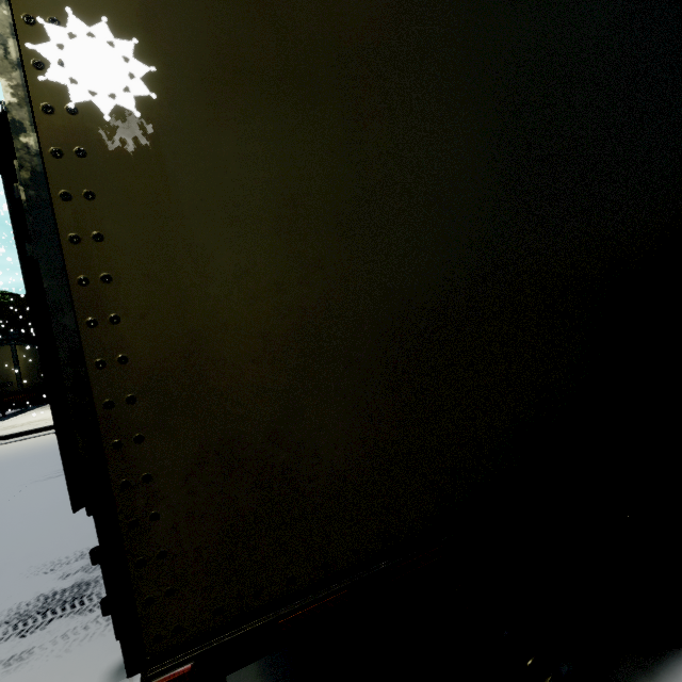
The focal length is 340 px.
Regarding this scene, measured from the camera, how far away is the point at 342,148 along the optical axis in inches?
49.5

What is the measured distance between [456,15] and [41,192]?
1.71 metres

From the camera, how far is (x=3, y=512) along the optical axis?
5.73m

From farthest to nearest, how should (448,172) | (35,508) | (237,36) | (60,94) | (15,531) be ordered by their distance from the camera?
1. (35,508)
2. (15,531)
3. (448,172)
4. (237,36)
5. (60,94)

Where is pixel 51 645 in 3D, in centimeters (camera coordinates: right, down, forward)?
(-232, 244, 274)

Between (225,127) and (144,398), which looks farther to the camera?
(225,127)

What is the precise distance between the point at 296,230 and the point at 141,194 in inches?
18.9

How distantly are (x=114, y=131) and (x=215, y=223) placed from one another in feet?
1.20

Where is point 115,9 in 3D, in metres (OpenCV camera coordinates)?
(-0.67, -0.98, 1.01)

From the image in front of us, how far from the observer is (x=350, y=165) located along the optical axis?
1.27 m

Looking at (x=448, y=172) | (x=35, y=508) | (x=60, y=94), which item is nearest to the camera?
(x=60, y=94)

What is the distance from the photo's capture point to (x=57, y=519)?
16.7ft

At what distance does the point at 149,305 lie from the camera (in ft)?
3.38

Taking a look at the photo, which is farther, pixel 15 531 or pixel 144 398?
pixel 15 531

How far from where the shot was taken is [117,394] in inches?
39.3

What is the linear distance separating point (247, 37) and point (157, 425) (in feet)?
4.26

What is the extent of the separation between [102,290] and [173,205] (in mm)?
330

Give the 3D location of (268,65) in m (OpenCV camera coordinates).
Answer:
(-0.25, -0.94, 1.16)

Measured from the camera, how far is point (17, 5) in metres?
0.93

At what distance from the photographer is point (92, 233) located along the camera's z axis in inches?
38.6

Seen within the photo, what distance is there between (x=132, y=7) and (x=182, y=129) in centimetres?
36

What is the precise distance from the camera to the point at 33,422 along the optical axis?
14.2m
